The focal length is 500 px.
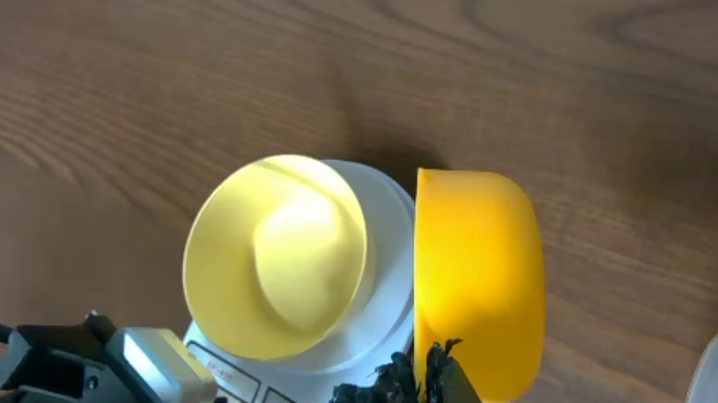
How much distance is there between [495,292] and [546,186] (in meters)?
0.24

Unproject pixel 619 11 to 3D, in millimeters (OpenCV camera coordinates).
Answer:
(186, -136, 347)

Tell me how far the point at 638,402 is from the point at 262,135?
33.4 cm

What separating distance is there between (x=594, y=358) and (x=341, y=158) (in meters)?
0.23

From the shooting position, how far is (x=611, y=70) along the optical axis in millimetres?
336

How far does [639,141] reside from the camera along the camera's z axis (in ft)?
1.03

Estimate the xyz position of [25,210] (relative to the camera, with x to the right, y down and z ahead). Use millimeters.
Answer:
(-316, 9, 508)

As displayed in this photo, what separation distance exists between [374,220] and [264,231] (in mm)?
76

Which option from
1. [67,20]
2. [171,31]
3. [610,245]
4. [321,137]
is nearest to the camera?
[610,245]

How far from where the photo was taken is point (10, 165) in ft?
1.76

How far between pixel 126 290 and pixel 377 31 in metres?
0.30

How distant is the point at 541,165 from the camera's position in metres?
0.33

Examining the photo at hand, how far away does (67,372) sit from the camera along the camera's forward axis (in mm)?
191

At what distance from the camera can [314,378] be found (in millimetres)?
322

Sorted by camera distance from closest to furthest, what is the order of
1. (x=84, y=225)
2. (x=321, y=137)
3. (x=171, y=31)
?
(x=321, y=137), (x=84, y=225), (x=171, y=31)

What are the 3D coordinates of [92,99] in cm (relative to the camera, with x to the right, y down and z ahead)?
(-26.0, -9.9, 52.3)

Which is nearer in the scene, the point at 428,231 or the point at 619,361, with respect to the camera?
the point at 428,231

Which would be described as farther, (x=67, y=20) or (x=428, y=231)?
(x=67, y=20)

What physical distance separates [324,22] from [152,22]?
0.640 feet

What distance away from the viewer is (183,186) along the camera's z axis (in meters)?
0.44

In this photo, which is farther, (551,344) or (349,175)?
(349,175)

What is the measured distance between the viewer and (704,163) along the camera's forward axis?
0.965 feet

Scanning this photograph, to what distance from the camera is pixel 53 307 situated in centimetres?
45.5
